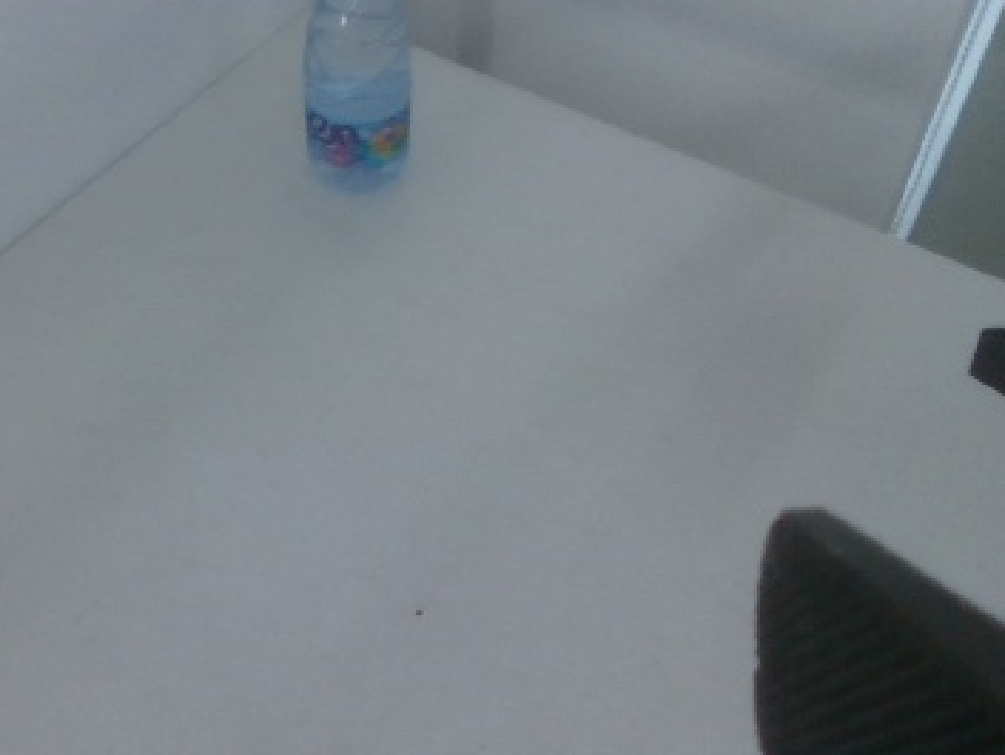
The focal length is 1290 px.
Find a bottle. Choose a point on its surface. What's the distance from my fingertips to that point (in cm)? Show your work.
Where the fingertips would meet: at (365, 624), depth ≈ 11.9 cm
Bottle: at (357, 58), depth ≈ 73.1 cm
Forward = object depth - fingertip depth = 73.1 - 11.9 = 61.2 cm
Right of the fingertips ≈ 1.6 cm
Down from the fingertips ≈ -16.1 cm
Straight-line distance = √(forward² + right² + down²) = √(61.2² + 1.6² + (-16.1)²) = 63.3 cm
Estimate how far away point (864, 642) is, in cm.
9.7
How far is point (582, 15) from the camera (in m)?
0.993
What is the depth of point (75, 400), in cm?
72.7
